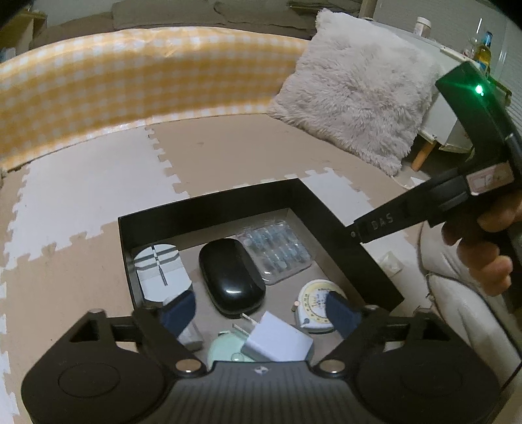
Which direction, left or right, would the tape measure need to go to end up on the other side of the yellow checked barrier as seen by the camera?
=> left
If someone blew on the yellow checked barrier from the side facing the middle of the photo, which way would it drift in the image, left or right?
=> left
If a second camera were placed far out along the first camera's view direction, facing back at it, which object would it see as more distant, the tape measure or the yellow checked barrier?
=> the tape measure
